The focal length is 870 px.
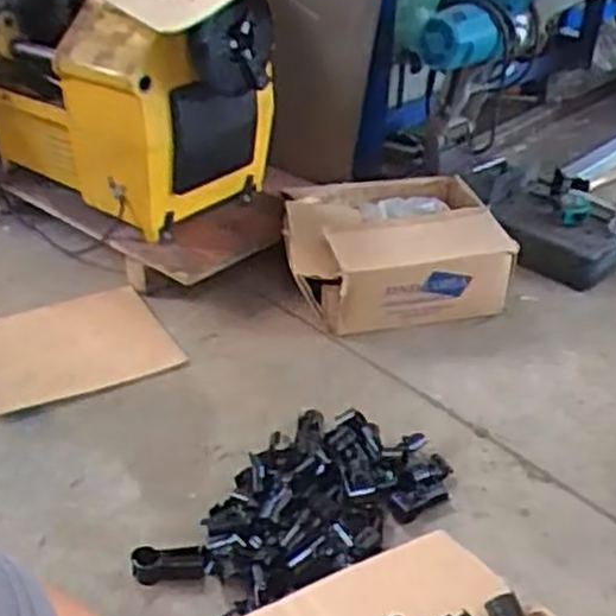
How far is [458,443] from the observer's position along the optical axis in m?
1.23

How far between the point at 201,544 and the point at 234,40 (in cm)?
85.6

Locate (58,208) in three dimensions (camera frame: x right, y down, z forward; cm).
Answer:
(-50.2, -20.0, 177.2)

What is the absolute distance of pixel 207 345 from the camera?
4.807 feet

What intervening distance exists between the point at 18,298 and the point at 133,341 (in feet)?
1.05

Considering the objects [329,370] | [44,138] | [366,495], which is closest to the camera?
[366,495]

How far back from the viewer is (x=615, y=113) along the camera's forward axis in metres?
2.26

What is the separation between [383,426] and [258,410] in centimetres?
19.6

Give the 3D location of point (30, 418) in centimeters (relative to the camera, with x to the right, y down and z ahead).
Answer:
(-41.2, 16.4, 128.2)

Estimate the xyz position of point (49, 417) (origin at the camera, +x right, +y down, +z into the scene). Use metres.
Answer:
(-0.389, 0.165, 1.300)

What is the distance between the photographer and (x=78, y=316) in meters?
1.55

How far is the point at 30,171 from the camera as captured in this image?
1837 mm

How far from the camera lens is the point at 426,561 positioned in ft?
2.89

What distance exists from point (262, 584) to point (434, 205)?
30.71 inches

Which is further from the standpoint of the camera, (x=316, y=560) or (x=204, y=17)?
(x=204, y=17)

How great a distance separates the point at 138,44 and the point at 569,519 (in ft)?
3.36

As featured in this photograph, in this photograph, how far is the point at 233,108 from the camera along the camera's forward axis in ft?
5.36

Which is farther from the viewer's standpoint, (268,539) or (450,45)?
(450,45)

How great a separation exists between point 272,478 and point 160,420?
266mm

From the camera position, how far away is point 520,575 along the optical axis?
103.8 centimetres

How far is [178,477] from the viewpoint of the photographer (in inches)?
47.04

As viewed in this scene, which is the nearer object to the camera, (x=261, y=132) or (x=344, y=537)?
(x=344, y=537)

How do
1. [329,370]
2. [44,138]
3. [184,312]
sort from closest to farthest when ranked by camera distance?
[329,370], [184,312], [44,138]
